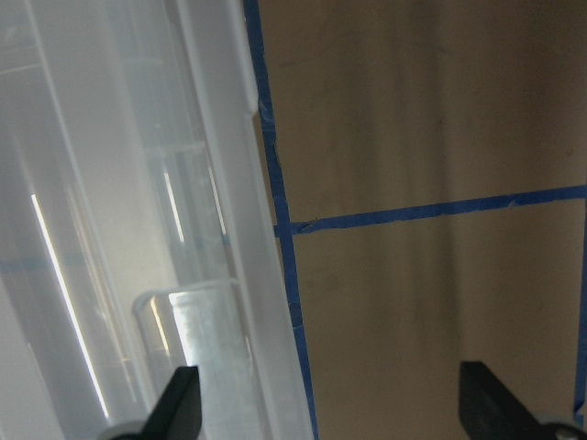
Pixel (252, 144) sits 0.310 m from the camera.
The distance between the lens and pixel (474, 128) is 0.310 m.
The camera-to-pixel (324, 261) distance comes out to 0.336 m.
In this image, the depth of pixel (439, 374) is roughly 0.364 m.
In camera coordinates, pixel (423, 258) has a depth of 0.336 m.
